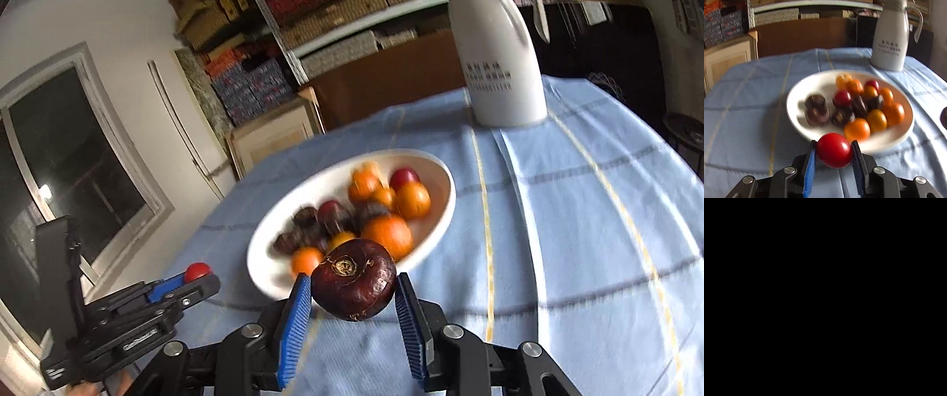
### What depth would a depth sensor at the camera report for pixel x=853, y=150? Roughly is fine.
107 millimeters.

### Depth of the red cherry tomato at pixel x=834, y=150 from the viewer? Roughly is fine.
102 millimeters.

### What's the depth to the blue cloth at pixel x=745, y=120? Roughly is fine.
269 millimeters.

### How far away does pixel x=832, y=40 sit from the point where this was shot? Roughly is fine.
1156 millimeters.

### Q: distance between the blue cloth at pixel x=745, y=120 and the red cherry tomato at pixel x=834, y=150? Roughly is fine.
249 millimeters.

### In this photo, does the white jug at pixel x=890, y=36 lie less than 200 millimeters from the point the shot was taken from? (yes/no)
No.

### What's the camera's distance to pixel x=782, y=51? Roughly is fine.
1121 millimeters.

